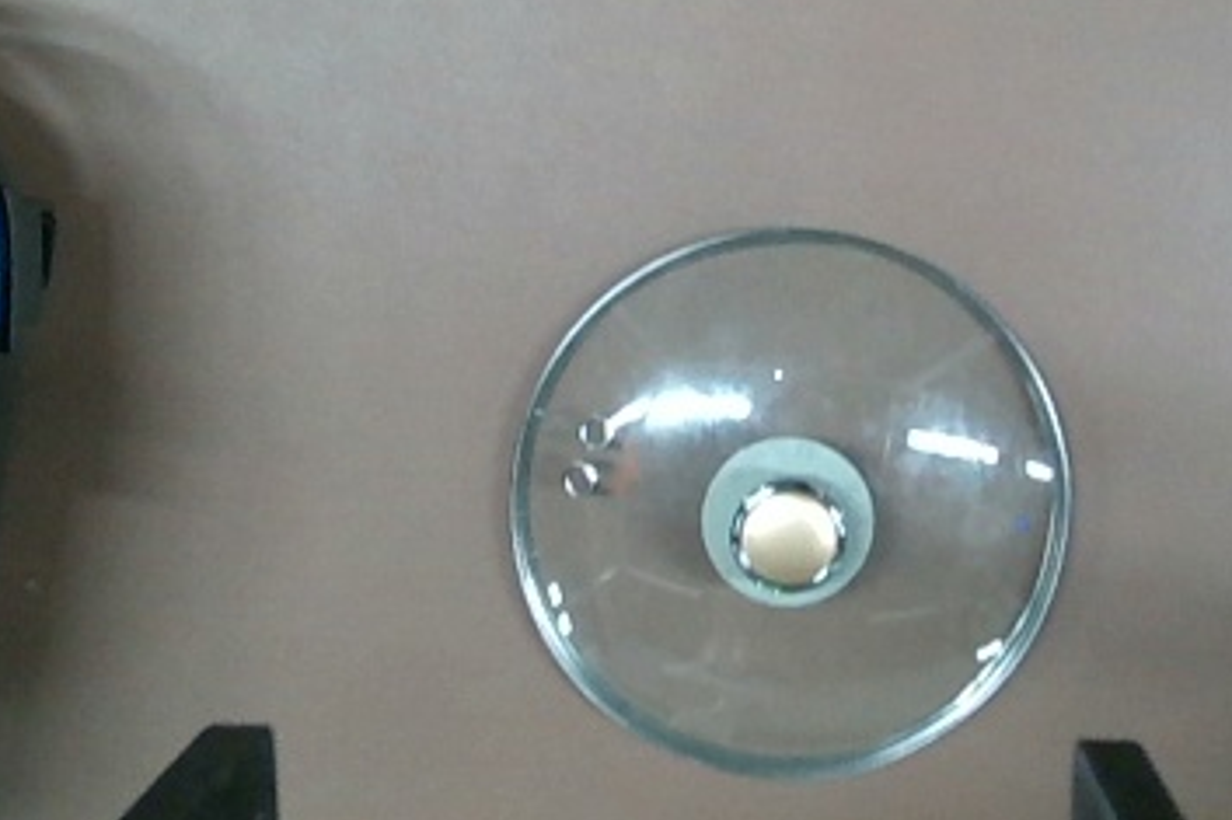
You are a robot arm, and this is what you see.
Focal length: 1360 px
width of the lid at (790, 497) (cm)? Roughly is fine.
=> Approximately 24 centimeters
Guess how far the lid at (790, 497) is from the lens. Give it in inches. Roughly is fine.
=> Approximately 21 inches
